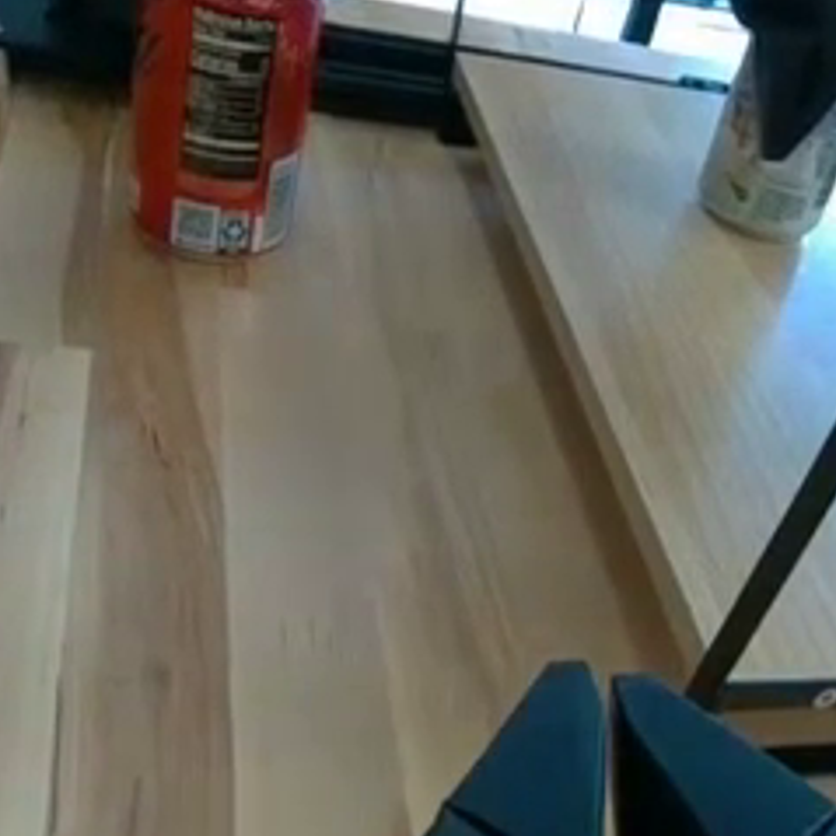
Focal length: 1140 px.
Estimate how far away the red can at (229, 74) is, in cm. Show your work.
Real span ≈ 6.0 cm
Edges: (138, 69), (309, 79)
Apparent span = √((309 - 138)² + (79 - 69)²) = 171 px
Distance from the camera = focal length × real span / apparent span = 1140 × 6.0 / 171 = 40.0 cm
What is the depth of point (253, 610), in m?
0.329
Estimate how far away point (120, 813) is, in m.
0.273
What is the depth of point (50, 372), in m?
0.383
